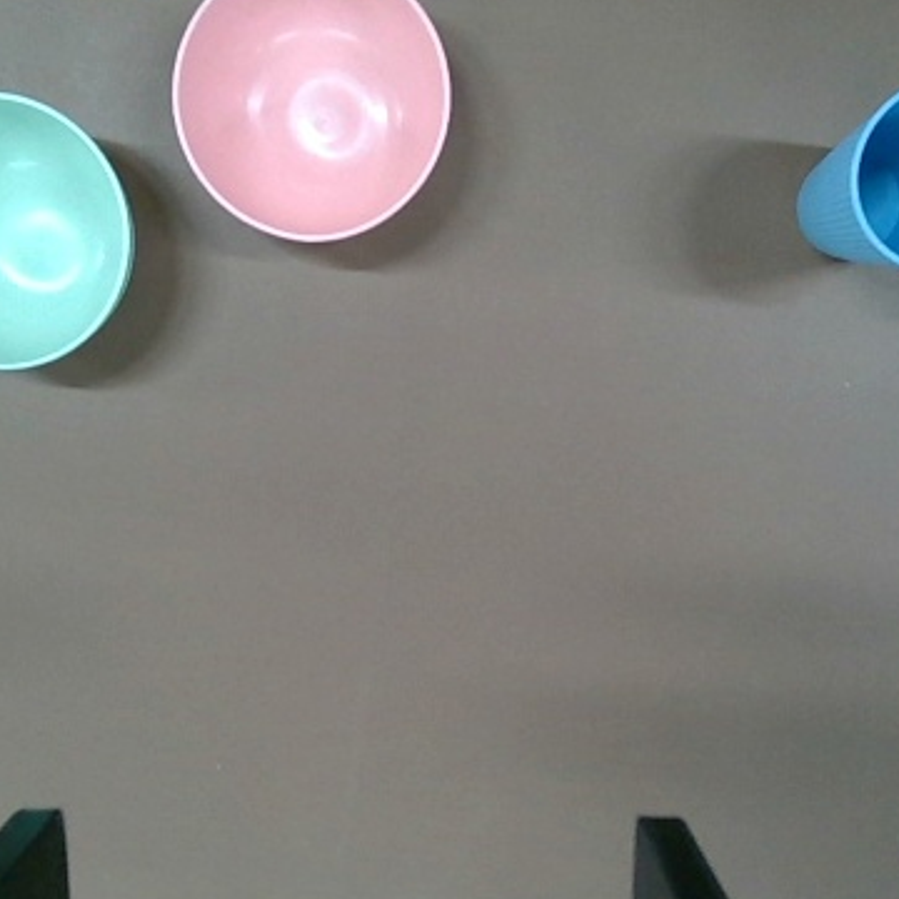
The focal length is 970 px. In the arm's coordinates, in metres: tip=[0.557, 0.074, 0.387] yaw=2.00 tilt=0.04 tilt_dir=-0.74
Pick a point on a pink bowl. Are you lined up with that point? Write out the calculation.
Pink bowl: at (308, 76)
Going straight down, the gripper lands at: (425, 499)
Offset right in the picture ~ -0.058 m
Offset up in the picture ~ 0.227 m
Picture right, in the arm's axes = (cos(yaw), sin(yaw)) = (cos(2.00), sin(2.00)) = (-0.416, 0.909)
Picture up, in the arm's axes = (-sin(yaw), cos(yaw)) = (-0.909, -0.416)
Move = offset right * picture right + offset up * picture up = -0.058 * (-0.416, 0.909) + 0.227 * (-0.909, -0.416) = (-0.182, -0.147) m
Target = tip + move = (0.557, 0.074) + (-0.182, -0.147) = (0.375, -0.073) m
Length of the move = sqrt((-0.182)**2 + (-0.147)**2) = 0.234 m
Lined up (within 0.02 m)? 0.234 >= 0.02, so no
